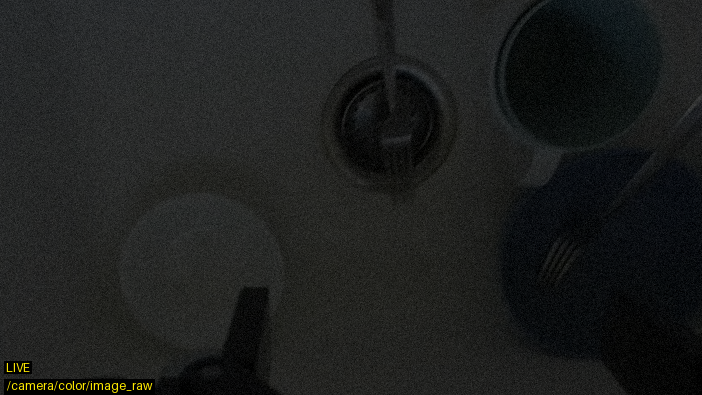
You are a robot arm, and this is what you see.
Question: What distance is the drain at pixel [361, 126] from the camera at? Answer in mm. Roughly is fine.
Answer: 535 mm

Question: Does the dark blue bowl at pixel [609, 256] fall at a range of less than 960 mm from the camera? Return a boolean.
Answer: true

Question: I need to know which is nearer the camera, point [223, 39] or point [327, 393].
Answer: point [223, 39]

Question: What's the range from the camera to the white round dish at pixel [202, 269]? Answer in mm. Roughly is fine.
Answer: 528 mm

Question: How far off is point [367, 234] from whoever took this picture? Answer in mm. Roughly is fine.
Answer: 554 mm

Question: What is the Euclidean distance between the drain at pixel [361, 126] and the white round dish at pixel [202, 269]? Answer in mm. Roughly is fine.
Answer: 183 mm

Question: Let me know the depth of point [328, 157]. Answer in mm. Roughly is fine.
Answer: 534 mm

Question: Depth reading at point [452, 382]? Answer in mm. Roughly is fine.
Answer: 589 mm

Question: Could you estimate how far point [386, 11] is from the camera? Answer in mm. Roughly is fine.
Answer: 497 mm

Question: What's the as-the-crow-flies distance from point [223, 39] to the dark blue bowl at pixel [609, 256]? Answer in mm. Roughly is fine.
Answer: 378 mm

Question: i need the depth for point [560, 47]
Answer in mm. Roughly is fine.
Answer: 467 mm

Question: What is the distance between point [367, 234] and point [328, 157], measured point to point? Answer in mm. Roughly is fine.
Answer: 77 mm

